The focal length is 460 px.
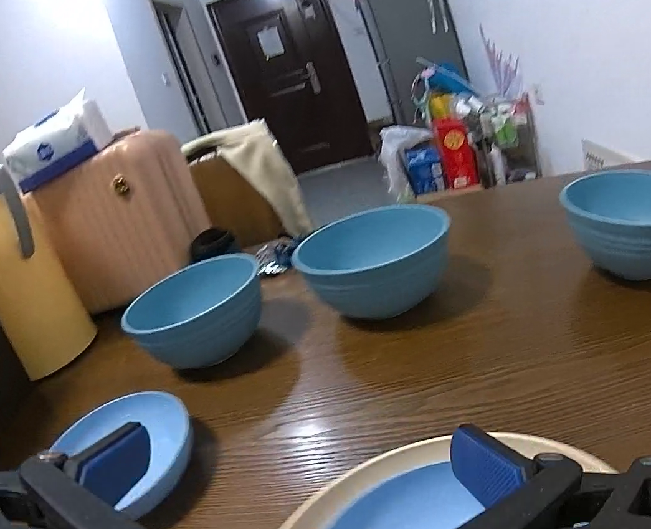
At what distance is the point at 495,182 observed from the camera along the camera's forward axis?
2.115m

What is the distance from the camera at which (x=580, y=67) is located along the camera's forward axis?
1.300 m

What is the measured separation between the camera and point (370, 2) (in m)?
2.794

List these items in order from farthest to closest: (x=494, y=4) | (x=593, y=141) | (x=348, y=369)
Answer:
1. (x=494, y=4)
2. (x=593, y=141)
3. (x=348, y=369)

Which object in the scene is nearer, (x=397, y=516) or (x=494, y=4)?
(x=397, y=516)

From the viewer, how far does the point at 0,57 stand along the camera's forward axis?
2.455m

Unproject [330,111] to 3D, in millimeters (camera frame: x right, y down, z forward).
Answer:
(64, -1655, 4824)

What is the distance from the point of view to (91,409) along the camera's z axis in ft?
1.482

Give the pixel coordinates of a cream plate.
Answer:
(518,444)

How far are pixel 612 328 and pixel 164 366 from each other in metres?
0.455

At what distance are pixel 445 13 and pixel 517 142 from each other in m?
1.426

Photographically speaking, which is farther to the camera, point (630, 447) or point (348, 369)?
point (348, 369)

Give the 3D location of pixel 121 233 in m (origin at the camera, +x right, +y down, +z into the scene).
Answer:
(-0.294, -0.051, 0.629)

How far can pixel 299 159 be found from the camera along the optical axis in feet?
16.593

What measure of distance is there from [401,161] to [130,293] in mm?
1934

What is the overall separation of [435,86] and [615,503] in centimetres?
290.2

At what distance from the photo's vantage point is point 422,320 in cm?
42.9

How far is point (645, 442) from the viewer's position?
223mm
